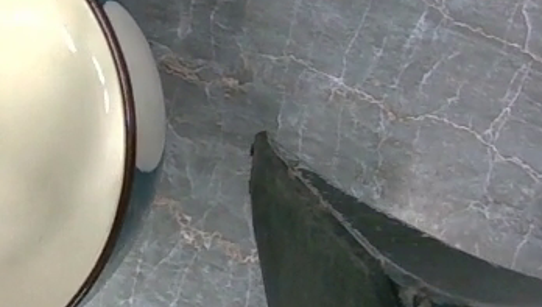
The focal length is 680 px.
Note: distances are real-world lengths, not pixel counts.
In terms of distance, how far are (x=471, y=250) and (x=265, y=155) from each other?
11.3cm

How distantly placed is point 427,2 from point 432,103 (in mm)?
32

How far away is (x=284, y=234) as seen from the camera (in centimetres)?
12.1

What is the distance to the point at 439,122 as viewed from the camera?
8.91 inches

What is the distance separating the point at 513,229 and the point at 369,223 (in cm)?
13.7

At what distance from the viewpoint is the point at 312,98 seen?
229mm

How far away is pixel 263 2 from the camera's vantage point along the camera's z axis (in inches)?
9.00

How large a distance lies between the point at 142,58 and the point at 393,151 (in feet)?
0.334

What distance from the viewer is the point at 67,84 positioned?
0.177 metres

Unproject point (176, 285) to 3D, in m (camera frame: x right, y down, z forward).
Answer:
(-0.033, 0.045, 0.236)

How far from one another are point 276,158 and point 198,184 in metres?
0.106

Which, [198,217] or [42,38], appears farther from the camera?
[198,217]

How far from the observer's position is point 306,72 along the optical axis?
229 mm

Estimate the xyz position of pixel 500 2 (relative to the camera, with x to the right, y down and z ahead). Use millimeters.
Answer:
(70, -47, 223)

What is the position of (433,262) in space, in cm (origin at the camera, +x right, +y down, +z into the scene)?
(1.9, 1.3, 8.8)

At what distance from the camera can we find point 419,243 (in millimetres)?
97

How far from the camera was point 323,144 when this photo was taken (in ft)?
0.753

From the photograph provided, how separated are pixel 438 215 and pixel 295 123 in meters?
0.052

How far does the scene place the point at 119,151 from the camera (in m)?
0.146

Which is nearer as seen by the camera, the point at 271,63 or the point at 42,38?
the point at 42,38
